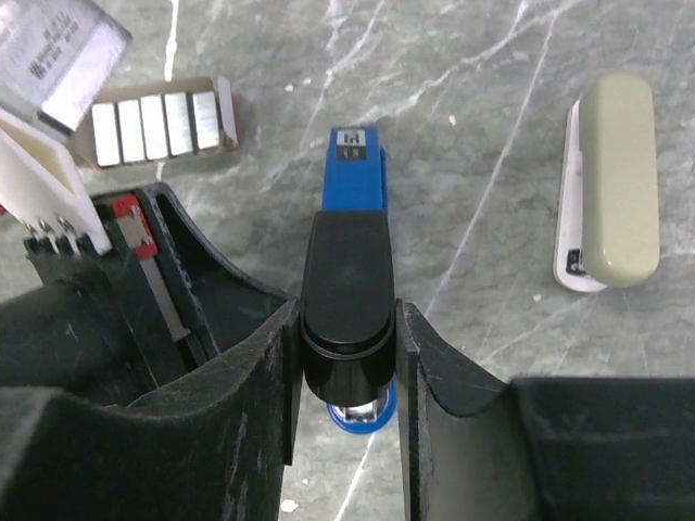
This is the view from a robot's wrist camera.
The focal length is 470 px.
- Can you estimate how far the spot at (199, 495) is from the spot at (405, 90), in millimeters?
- About 243 millimeters
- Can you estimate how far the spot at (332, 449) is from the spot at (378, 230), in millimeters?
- About 145 millimeters
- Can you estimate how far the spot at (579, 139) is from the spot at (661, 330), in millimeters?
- About 113 millimeters
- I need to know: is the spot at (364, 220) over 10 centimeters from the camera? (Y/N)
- Y
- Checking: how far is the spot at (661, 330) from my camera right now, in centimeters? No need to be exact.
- About 24 centimeters
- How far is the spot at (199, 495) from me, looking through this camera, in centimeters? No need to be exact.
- About 6 centimeters
